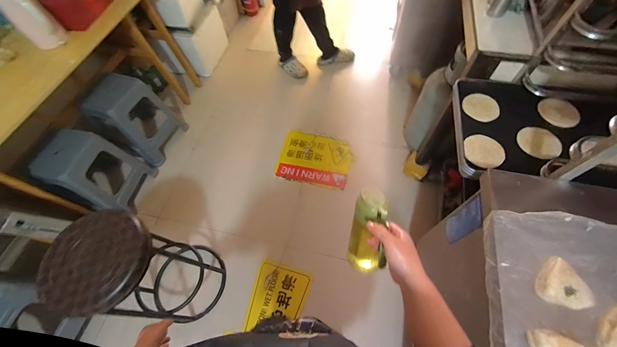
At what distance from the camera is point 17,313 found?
97.3 centimetres

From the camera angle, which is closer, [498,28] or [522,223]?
[522,223]

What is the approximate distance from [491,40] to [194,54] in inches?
78.21

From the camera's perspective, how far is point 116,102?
5.062ft

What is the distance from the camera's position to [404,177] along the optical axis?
1.509m

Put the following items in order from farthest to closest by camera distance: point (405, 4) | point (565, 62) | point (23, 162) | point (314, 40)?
point (314, 40), point (405, 4), point (23, 162), point (565, 62)

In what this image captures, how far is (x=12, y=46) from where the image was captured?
123.4 cm

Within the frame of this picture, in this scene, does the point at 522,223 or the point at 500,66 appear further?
the point at 500,66

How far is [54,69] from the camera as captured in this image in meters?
1.139

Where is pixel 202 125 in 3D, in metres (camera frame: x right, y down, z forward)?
(-0.782, -0.352, 1.916)

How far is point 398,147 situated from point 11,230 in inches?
76.22

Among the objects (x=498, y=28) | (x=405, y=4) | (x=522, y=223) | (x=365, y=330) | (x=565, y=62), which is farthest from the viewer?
(x=405, y=4)

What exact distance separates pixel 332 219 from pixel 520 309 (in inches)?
41.47

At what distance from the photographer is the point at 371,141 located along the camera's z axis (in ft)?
5.823

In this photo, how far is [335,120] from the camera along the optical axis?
1.905 m

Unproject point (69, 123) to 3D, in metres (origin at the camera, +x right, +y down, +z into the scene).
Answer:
(-1.323, -0.279, 1.439)

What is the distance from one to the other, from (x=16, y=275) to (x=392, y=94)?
2.671m

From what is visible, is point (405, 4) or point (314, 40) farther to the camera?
point (314, 40)

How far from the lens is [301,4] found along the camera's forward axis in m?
1.691

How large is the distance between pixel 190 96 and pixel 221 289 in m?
1.479

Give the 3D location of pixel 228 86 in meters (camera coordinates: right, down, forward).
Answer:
(-0.656, -0.709, 2.131)

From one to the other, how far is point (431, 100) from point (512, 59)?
50.6cm

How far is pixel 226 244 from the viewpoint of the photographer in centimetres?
148.2
